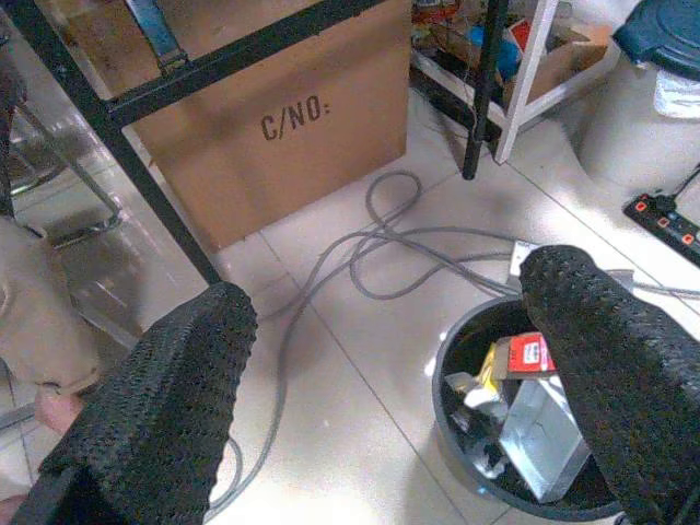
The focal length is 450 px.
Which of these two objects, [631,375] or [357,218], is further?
[357,218]

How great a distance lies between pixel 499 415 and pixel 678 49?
0.613 m

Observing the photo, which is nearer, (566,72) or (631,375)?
(631,375)

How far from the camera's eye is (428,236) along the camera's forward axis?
2.947 feet

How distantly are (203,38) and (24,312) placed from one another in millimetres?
386

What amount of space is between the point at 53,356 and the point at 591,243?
0.898 meters

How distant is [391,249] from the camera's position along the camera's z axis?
89.0 centimetres

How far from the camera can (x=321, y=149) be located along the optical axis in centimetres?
84.8

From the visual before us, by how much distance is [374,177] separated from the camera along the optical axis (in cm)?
98.3

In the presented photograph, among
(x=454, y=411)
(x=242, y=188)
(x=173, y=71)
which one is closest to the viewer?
(x=173, y=71)

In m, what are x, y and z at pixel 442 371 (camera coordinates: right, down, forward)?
(0.103, 0.131, 0.525)

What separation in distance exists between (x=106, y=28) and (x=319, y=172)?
0.453 meters

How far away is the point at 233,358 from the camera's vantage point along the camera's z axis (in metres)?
0.090

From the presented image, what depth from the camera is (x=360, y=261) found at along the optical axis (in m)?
0.880

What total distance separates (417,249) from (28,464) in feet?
2.490

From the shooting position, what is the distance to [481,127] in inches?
33.50

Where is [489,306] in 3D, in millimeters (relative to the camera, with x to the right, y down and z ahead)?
(164, 57, 543)

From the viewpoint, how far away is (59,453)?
5.7 centimetres

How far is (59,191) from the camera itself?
1.011 meters

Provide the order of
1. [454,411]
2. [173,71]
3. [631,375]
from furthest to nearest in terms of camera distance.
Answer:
[454,411]
[173,71]
[631,375]

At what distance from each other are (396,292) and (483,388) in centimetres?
31.1

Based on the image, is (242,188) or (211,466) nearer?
(211,466)

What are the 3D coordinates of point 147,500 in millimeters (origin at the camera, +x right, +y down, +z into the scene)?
(-28, 32, 59)
